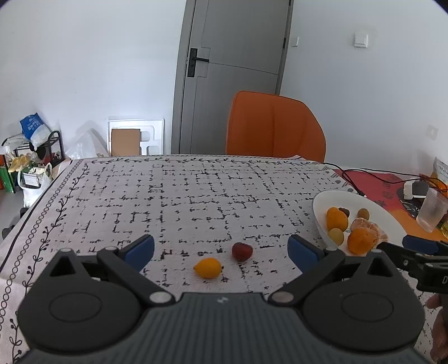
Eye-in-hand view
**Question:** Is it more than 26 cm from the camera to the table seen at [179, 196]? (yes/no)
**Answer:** Yes

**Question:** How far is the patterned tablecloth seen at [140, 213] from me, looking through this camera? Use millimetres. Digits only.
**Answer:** 294

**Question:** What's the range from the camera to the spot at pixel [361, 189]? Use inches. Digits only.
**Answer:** 19.6

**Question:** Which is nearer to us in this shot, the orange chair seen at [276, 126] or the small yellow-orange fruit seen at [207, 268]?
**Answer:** small yellow-orange fruit

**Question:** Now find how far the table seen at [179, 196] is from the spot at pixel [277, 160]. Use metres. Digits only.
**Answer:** 0.314

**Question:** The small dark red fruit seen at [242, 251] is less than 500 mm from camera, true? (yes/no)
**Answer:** Yes

